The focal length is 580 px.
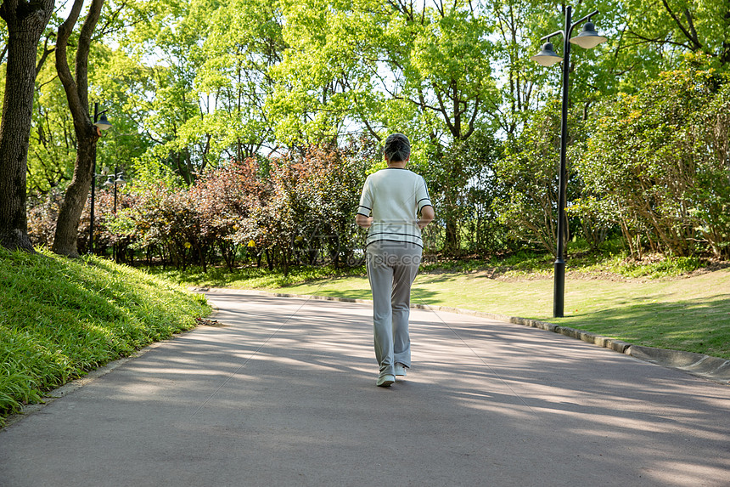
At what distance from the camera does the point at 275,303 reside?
16391 millimetres

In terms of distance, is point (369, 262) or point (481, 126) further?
point (481, 126)

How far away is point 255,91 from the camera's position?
3700 cm

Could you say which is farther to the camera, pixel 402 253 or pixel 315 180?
pixel 315 180

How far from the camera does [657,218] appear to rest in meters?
16.2

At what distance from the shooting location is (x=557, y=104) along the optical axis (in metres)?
20.6

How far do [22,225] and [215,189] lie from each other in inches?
703

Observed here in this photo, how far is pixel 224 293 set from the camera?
21.8m

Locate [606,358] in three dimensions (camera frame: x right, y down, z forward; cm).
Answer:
(315, 149, 759)

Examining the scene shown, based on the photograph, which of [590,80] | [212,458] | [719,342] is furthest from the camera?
[590,80]

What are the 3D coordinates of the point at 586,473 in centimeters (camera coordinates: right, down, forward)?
(129, 133, 337)

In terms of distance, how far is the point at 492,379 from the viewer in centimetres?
599

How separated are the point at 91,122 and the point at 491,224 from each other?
16.0 m

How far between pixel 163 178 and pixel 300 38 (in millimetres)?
14364

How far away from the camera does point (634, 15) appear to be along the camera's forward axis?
78.8 ft

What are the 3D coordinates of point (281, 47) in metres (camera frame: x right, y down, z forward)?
(-5.14, -12.05, 35.78)

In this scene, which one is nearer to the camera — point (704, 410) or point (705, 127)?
point (704, 410)

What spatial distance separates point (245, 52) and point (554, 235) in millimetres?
23664

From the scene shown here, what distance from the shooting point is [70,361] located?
558cm

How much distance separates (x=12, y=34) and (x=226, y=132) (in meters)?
23.6

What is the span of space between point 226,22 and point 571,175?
76.7 feet

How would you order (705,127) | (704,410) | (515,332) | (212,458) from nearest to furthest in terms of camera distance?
1. (212,458)
2. (704,410)
3. (515,332)
4. (705,127)

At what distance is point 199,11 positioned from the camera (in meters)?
38.5
